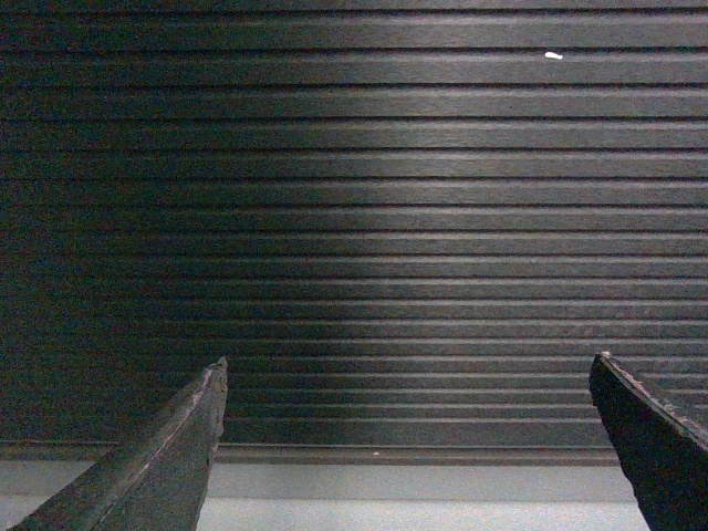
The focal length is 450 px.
| the checkout at column 376, row 221 lateral offset from jaws (cm) | 0.2 left |
| the checkout at column 376, row 221 z distance from camera (cm) | 36.6 |
